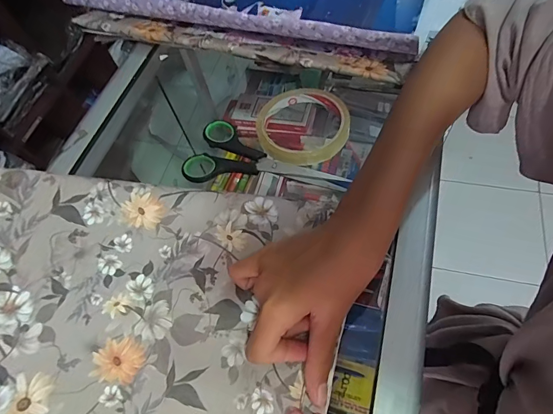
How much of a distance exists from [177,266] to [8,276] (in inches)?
4.47

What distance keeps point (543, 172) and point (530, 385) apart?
0.593ft

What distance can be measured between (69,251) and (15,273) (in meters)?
0.036

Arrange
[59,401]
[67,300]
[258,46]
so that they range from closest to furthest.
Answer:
[59,401], [67,300], [258,46]

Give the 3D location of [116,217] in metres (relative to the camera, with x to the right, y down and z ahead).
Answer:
(-0.124, 0.008, 0.289)

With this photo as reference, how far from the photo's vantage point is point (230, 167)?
0.353 m

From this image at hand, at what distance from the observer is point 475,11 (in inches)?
12.17

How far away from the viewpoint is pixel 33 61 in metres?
1.074

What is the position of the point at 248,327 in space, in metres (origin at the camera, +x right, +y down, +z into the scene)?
(-0.021, 0.090, 0.276)

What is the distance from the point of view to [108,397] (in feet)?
0.780

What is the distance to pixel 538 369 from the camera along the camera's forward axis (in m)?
0.257

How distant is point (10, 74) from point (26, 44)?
128mm

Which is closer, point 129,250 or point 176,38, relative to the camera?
point 129,250

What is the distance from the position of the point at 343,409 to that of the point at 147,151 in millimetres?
1612

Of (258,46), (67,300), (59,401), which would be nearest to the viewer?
(59,401)

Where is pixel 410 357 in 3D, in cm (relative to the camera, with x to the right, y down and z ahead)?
(9.4, 10.5, 25.9)

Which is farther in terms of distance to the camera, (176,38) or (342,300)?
(176,38)

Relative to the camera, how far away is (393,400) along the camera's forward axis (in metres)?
0.245

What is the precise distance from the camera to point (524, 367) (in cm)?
27.3

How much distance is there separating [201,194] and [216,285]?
74 mm

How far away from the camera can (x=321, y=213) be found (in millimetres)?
313

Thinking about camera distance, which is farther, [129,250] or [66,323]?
[129,250]

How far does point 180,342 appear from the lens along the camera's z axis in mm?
262
